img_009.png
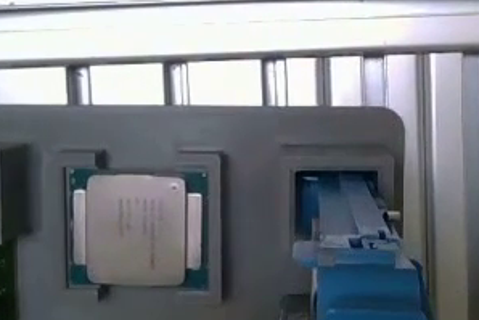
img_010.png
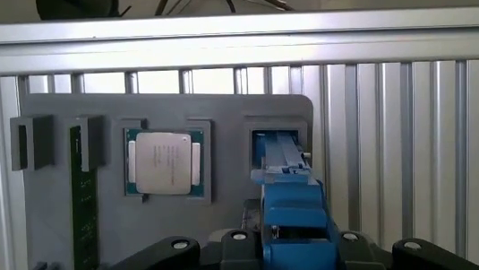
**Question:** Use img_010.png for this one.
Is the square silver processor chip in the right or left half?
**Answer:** left

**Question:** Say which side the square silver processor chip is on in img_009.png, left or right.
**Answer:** left

